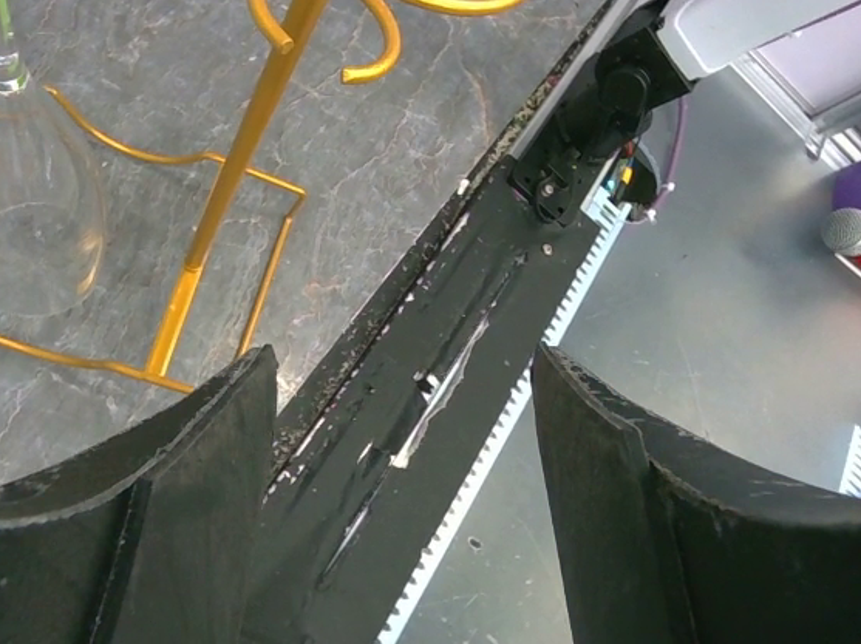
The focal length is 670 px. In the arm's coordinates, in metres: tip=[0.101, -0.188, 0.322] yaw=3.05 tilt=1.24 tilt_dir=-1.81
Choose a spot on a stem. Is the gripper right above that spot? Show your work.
Stem: at (0, 73)
Where the gripper would land: (211, 452)
Gap right in the image ~ -0.099 m
Gap up in the image ~ 0.078 m
Image right, in the arm's axes = (cos(yaw), sin(yaw)) = (cos(3.05), sin(3.05)) = (-0.996, 0.091)
Image up, in the arm's axes = (-sin(yaw), cos(yaw)) = (-0.091, -0.996)
Move = gap right * image right + gap up * image up = -0.099 * (-0.996, 0.091) + 0.078 * (-0.091, -0.996) = (0.092, -0.087) m
New position = tip + move = (0.101, -0.188) + (0.092, -0.087) = (0.193, -0.275) m
Distance to move = sqrt(0.092**2 + (-0.087)**2) = 0.127 m
Lined up (within 0.02 m)? 0.127 >= 0.02, so no
